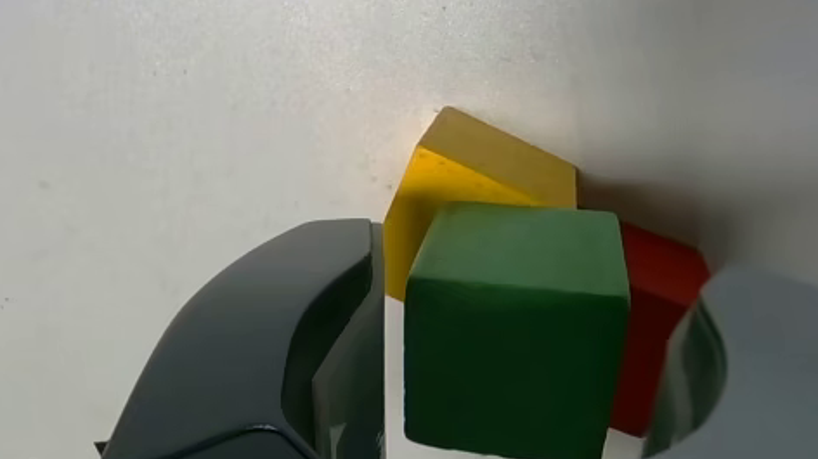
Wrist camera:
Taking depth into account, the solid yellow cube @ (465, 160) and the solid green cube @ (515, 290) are 46 mm apart.
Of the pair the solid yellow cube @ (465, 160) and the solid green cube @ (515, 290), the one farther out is the solid yellow cube.
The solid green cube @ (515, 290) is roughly 37 mm across.
